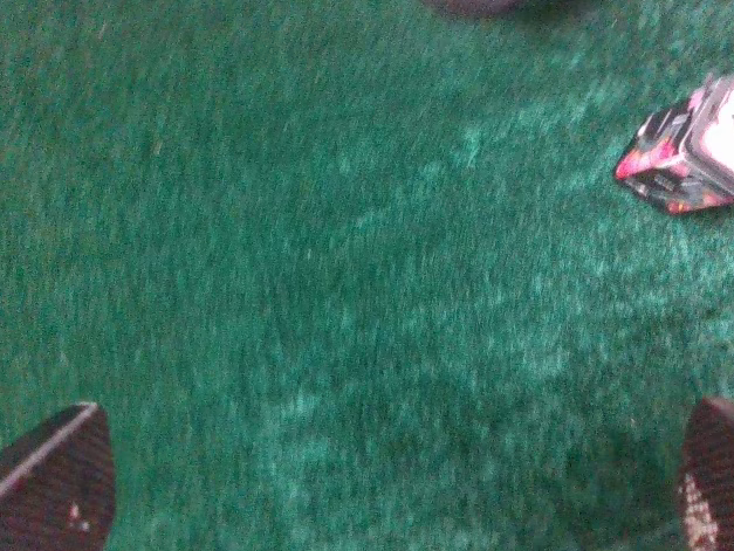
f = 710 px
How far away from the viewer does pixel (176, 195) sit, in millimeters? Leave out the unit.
362
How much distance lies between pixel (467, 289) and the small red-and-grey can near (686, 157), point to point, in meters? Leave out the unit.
0.123
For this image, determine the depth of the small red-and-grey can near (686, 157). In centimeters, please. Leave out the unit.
32.2
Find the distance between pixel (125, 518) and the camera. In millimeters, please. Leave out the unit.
354
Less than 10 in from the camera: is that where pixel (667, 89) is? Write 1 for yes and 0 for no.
0
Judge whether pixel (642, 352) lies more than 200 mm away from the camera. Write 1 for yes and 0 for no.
1
